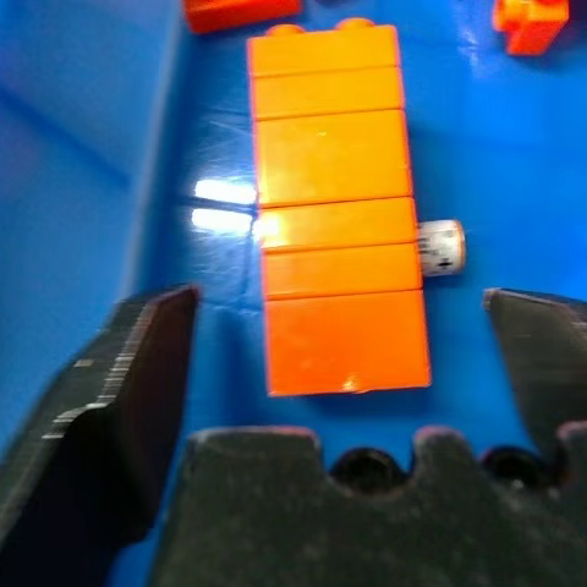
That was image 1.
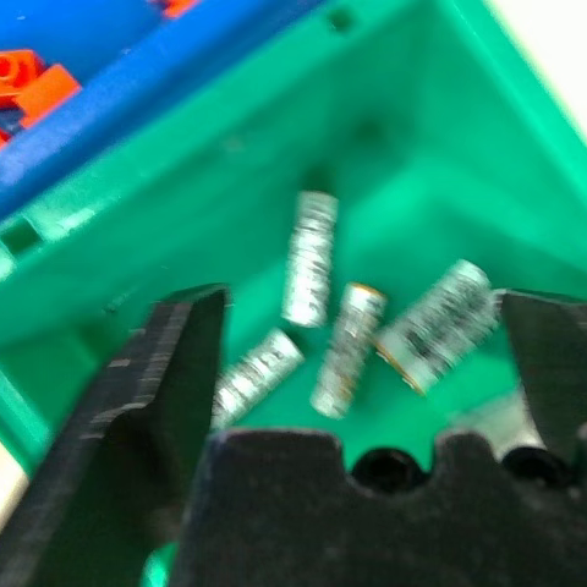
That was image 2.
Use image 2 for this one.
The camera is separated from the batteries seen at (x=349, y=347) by 0.169 m.
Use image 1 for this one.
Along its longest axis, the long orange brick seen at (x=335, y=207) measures 0.030 m.
